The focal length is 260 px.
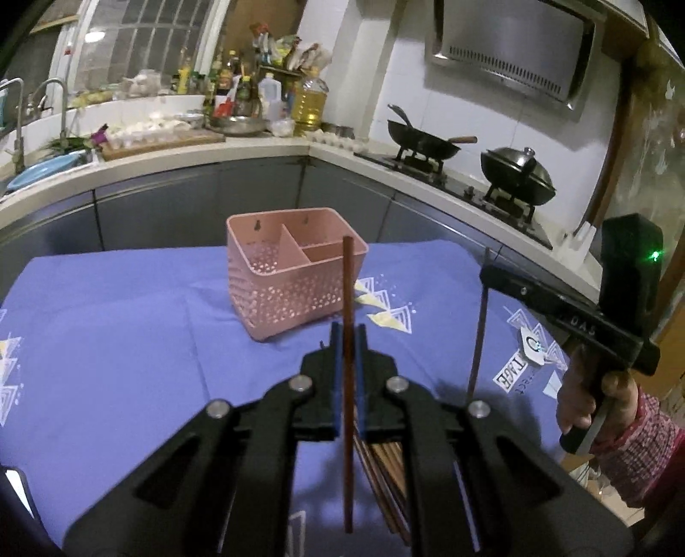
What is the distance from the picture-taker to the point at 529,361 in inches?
15.55

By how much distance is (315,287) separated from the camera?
12.25 inches

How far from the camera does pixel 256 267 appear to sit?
34.0 centimetres

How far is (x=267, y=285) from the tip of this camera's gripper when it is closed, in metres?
0.15

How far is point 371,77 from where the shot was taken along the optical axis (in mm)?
1076

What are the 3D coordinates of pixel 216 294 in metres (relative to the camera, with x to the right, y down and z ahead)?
(-0.181, 0.033, 0.336)

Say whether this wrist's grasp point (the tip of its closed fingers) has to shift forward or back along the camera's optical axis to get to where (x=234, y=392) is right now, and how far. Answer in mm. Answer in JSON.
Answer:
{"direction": "forward", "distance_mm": 104}

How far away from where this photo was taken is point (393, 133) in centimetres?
91.0

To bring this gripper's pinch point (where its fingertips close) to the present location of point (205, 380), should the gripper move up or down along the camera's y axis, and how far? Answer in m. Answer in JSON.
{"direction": "down", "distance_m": 0.080}

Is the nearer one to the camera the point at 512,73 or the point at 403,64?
the point at 512,73

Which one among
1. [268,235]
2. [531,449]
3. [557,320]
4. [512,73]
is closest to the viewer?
[531,449]

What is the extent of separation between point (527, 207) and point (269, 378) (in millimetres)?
1037

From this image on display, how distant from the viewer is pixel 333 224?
0.38m

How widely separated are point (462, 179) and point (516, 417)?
1056mm

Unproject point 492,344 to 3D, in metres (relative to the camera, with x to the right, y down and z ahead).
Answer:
(0.263, 0.132, 0.413)

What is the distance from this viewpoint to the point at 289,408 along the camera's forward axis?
6.7 centimetres

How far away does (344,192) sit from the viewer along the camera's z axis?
90.6 centimetres

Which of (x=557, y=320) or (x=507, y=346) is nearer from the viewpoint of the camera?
(x=557, y=320)

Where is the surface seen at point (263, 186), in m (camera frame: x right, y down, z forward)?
(-0.287, -0.291, 0.841)

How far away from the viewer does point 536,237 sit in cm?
65.5

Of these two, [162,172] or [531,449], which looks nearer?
[531,449]

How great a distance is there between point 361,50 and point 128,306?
147.5 centimetres

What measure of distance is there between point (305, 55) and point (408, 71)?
53.1 centimetres

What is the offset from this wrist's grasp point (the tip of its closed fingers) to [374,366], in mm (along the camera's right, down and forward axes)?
(10, 0, -39)

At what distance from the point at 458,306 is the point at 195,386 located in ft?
1.51

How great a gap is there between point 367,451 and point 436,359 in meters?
0.18

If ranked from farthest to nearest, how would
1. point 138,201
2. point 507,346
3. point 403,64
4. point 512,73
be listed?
point 403,64 → point 512,73 → point 138,201 → point 507,346
